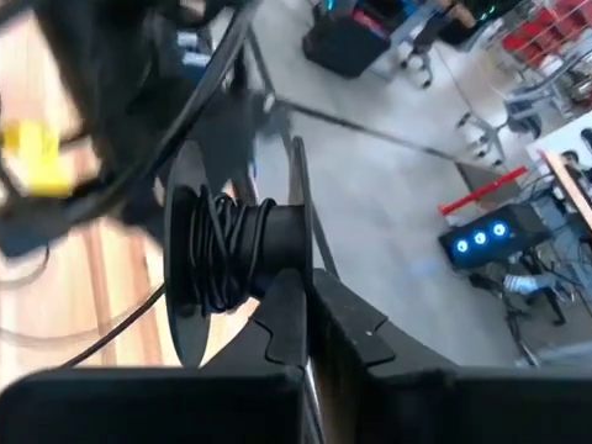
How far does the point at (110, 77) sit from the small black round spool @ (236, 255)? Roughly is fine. Best guess: 13 cm.
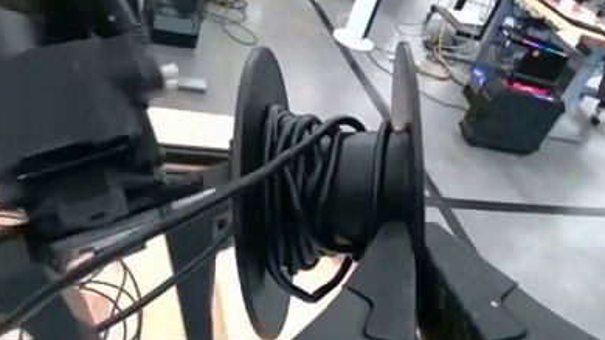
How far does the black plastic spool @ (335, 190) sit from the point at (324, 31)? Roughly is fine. Best guess: 357 cm.
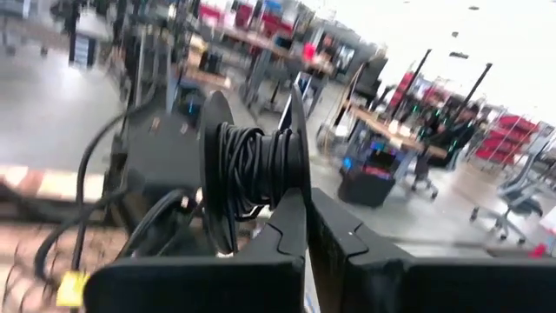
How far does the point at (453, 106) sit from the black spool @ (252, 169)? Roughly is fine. Best guess: 388 cm.
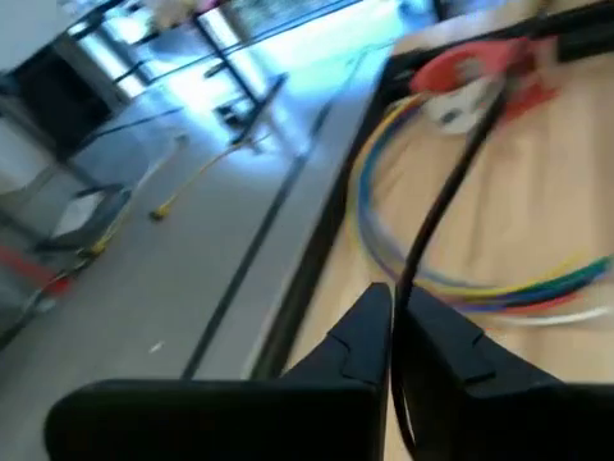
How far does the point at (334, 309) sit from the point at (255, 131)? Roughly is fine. Best guess: 249 cm.
